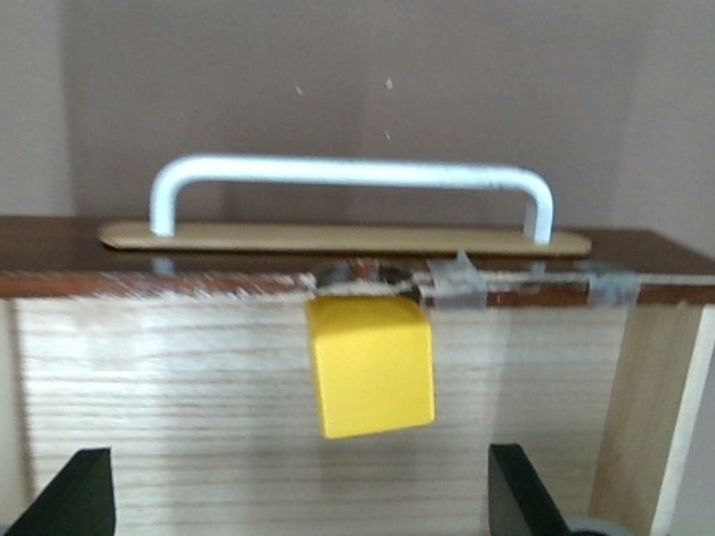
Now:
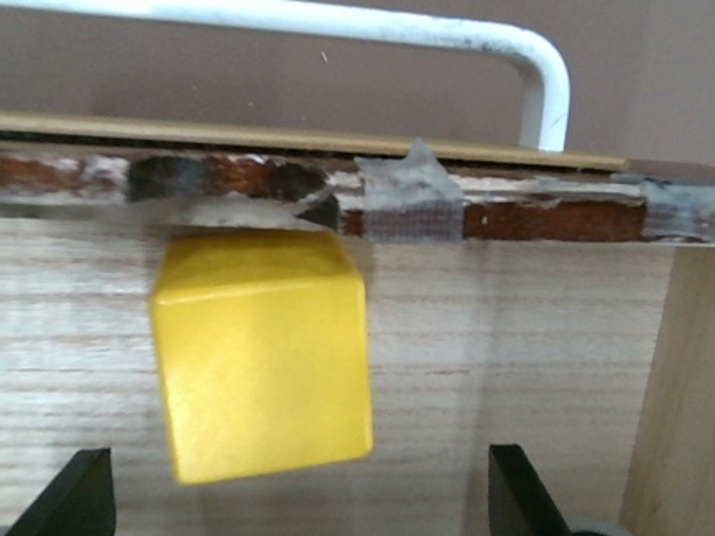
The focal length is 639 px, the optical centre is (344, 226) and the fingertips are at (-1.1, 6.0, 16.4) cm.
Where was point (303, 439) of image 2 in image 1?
[395, 413]
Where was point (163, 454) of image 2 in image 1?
[299, 421]
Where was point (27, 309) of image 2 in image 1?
[218, 334]
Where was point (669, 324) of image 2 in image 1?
[628, 337]
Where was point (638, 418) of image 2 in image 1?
[608, 398]
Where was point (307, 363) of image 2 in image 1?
[398, 370]
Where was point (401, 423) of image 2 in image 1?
[448, 402]
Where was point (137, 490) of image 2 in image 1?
[279, 444]
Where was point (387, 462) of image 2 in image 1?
[438, 427]
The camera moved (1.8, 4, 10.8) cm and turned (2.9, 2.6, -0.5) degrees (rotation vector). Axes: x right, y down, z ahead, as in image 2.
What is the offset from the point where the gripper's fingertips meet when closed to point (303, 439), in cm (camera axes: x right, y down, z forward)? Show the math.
Match in image 1: (395, 413)
Lens distortion: small
Without the rotation = (395, 413) rotated by (-2.9, -2.6, 0.5) degrees = (365, 448)
Parallax in x = 365 − 303 = 62 px
Pixels from centre = 365 − 344 = 21 px
Depth = (focal length × move right − pixels from centre × move ahead) ÷ parallax = (639 × 1.8 − 21 × 10.8) ÷ 62 = (1150.2 − 226.8) ÷ 62 = 923.4 ÷ 62 = 14.9 cm
Right of the camera = (x − centre x) × depth ÷ focal length = (303 − 344) × 14.9 ÷ 639 = -1.0 cm
Down from the camera = (y − centre y) × depth ÷ focal length = (439 − 226) × 14.9 ÷ 639 = 5.0 cm
Offset = (right, down, depth) − fingertips = (-1.0, 5.0, 14.9) − (-1.1, 6.0, 16.4) = (0.1, -1.0, -1.5) cm
Would closing now pinch that exact spot? maybe
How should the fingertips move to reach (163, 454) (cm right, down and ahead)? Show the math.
Match in image 1: (299, 421)
Lens distortion: small
Without the rotation = (299, 421) rotated by (-2.9, -2.6, 0.5) degrees = (267, 457)
Parallax in x = 267 − 163 = 104 px
Pixels from centre = 267 − 344 = -77 px
Depth = (focal length × move right − pixels from centre × move ahead) ÷ parallax = (639 × 1.8 − (-77) × 10.8) ÷ 104 = (1150.2 − (-831.6)) ÷ 104 = 1981.8 ÷ 104 = 19.1 cm
Right of the camera = (x − centre x) × depth ÷ focal length = (163 − 344) × 19.1 ÷ 639 = -5.4 cm
Down from the camera = (y − centre y) × depth ÷ focal length = (454 − 226) × 19.1 ÷ 639 = 6.8 cm
Offset = (right, down, depth) − fingertips = (-5.4, 6.8, 19.1) − (-1.1, 6.0, 16.4) = (-4.3, 0.8, 2.7) cm
Would closing now pinch that exact spot? no
